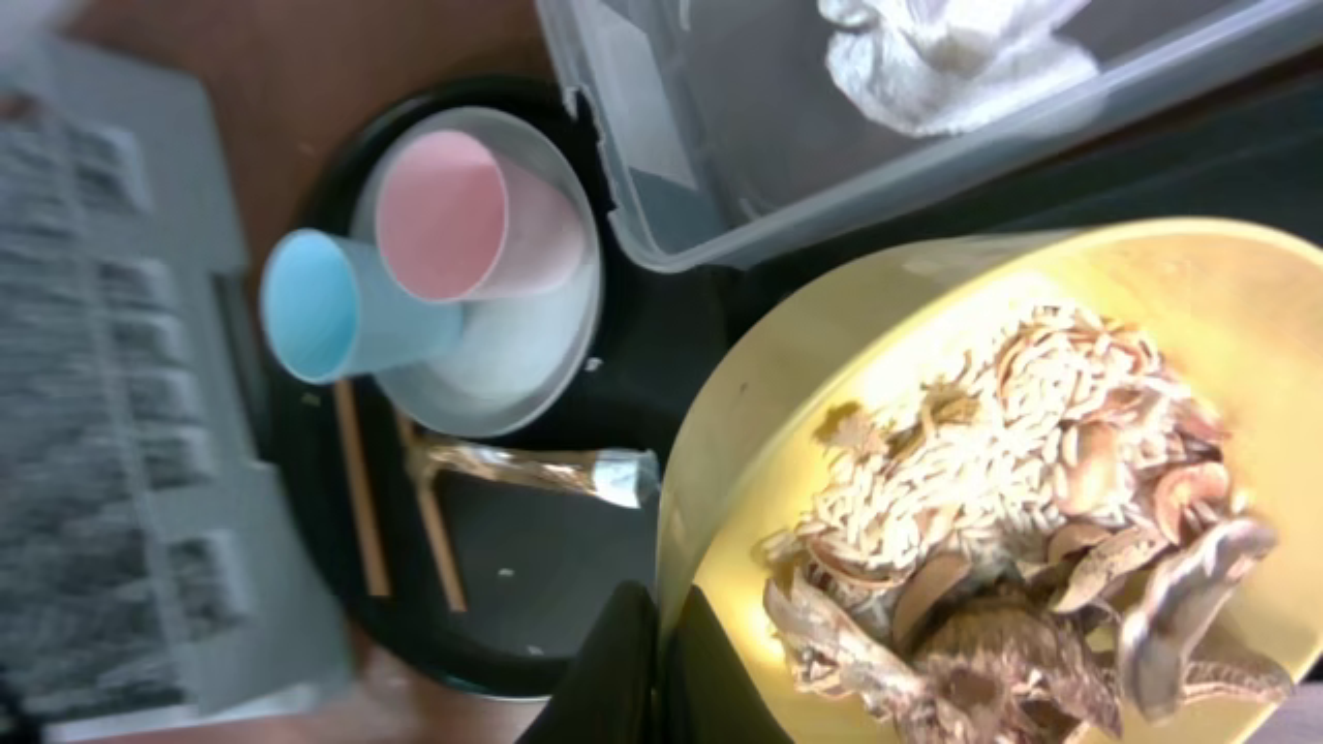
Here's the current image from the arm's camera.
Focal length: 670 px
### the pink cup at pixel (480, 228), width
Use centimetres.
9.4 cm.

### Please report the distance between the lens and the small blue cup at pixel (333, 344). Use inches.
14.5 in.

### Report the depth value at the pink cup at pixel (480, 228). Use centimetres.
30.7 cm.

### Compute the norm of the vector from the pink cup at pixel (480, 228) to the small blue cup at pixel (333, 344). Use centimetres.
12.5 cm.

